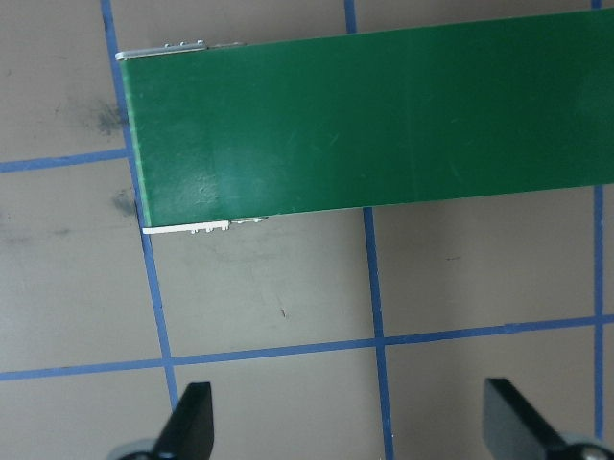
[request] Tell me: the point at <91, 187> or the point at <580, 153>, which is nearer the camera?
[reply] The point at <580, 153>.
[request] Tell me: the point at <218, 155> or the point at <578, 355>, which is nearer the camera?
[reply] The point at <218, 155>.
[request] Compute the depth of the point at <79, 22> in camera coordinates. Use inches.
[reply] About 17.7 in.
